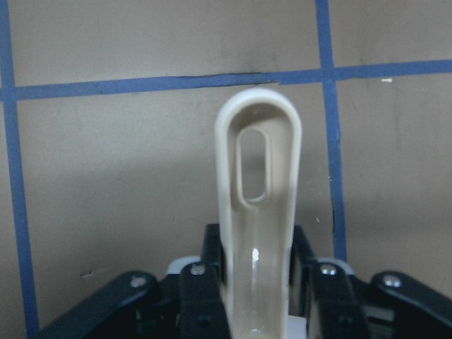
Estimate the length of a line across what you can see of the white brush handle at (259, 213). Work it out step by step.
Actual size ≈ 3.2 cm
Endpoints: (219, 213), (294, 213)
Apparent size = 294 - 219 = 75 px
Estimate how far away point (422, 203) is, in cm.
24.9
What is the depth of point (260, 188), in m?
0.247
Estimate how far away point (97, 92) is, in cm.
25.0
